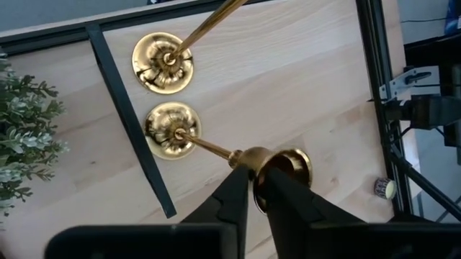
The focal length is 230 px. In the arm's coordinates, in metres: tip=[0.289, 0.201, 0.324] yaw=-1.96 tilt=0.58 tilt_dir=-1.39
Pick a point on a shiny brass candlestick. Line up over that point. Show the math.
Shiny brass candlestick: at (171, 125)
Spot straight below the gripper: (168, 143)
Offset right in the picture ≈ 0.004 m
Offset up in the picture ≈ 0.020 m
Picture right, in the arm's axes = (cos(yaw), sin(yaw)) = (cos(-1.96), sin(-1.96)) = (-0.379, -0.925)
Picture up, in the arm's axes = (-sin(yaw), cos(yaw)) = (0.925, -0.379)
Move = offset right × picture right + offset up × picture up = 0.004 × (-0.379, -0.925) + 0.020 × (0.925, -0.379) = (0.017, -0.011) m
New position = tip + move = (0.289, 0.201) + (0.017, -0.011) = (0.306, 0.190) m
Distance to move = √(0.017² + (-0.011)²) = 0.02025 m
Lined up before the move (within 0.02 m)? 0.02025 ≥ 0.02, so no
